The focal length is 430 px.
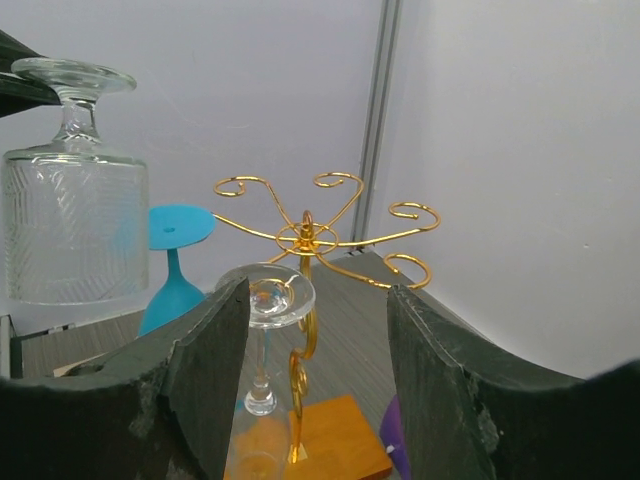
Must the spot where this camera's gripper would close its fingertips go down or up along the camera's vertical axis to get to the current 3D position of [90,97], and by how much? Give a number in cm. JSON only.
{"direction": "up", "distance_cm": 9.0}

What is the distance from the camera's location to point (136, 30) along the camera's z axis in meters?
0.646

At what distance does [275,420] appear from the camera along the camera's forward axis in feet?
1.165

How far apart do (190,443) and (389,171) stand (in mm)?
911

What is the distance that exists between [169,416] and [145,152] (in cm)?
73.2

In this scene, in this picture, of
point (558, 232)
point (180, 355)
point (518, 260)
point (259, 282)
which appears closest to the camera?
point (180, 355)

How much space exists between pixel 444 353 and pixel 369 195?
3.107ft

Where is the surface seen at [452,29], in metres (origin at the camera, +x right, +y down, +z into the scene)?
(0.230, -0.366, 0.747)

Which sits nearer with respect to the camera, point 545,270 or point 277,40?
point 545,270

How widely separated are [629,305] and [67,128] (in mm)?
684

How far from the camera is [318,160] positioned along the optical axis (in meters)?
0.924

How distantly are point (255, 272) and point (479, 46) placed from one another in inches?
24.18

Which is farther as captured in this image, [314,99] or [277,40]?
[314,99]

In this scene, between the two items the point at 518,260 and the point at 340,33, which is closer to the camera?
the point at 518,260

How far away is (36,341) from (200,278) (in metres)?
0.306

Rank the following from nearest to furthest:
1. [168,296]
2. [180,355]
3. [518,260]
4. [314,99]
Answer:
[180,355]
[168,296]
[518,260]
[314,99]

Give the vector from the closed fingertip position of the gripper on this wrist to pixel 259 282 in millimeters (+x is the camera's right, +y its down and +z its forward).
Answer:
(-40, 12, 150)

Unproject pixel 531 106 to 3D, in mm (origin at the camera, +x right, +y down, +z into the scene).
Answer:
(323, -204, 655)

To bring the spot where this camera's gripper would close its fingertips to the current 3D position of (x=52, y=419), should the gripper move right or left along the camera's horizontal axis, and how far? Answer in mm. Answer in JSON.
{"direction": "left", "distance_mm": 27}

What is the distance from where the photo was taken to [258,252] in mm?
950

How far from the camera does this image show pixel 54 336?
2.301ft

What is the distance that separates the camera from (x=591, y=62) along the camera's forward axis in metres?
0.574

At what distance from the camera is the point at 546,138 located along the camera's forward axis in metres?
0.644

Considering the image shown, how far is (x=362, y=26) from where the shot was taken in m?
0.836

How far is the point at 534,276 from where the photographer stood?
0.702 m

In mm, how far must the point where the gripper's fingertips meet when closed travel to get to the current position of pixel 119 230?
119

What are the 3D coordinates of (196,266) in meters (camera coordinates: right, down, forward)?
(-0.252, 0.054, 0.884)
